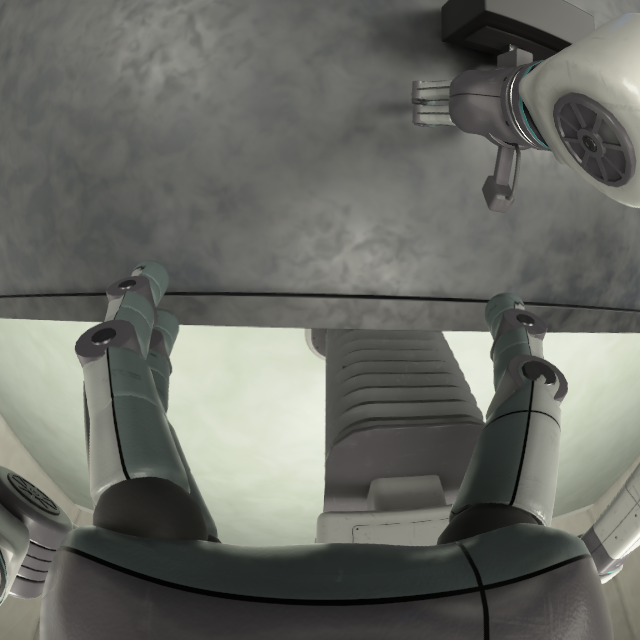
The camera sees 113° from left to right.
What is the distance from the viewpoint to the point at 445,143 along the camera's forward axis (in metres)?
0.33

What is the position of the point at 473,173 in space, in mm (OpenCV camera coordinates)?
(188, -180, 341)

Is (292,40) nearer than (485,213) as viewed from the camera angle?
Yes

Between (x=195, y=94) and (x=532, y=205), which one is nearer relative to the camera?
(x=195, y=94)

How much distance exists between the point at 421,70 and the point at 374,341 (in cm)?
54.1

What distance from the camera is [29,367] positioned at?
1.74 meters

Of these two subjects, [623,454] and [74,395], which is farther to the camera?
[623,454]

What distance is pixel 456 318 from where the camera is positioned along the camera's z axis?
17.19 inches

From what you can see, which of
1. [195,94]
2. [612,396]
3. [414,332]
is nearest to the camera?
[195,94]

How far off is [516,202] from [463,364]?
1.41 meters

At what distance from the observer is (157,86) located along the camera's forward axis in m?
0.29

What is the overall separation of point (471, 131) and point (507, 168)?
0.04 m

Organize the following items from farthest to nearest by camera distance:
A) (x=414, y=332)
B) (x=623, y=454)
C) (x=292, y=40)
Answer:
1. (x=623, y=454)
2. (x=414, y=332)
3. (x=292, y=40)

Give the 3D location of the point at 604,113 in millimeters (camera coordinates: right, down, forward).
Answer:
(103, -75, 68)

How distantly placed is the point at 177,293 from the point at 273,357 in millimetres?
1191

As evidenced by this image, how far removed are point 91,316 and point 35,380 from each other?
2333mm

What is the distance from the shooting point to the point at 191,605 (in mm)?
22

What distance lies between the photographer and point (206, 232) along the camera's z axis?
389 millimetres

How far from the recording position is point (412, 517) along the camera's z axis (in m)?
0.43

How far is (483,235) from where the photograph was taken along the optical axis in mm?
382

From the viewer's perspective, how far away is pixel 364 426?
0.51 meters

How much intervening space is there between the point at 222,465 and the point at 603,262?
241.5 centimetres

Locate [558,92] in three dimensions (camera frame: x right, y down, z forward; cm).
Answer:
(10.0, -9.5, 8.6)
